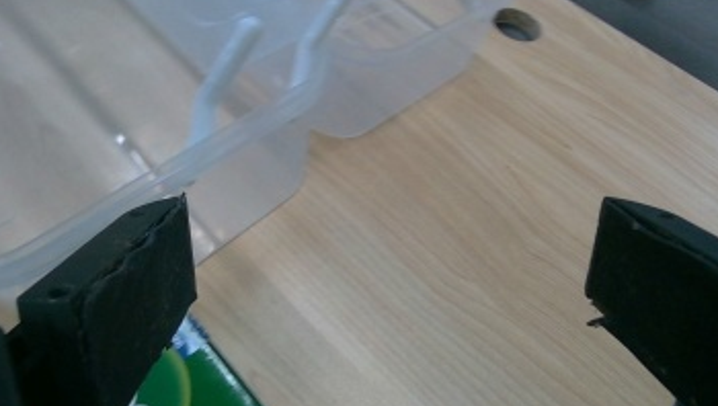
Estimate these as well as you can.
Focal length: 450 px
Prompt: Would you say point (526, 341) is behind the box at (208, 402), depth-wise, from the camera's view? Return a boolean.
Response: true

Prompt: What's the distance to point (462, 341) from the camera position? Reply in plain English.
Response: It's roughly 262 millimeters from the lens.

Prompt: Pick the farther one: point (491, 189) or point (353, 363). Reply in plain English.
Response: It would be point (491, 189).

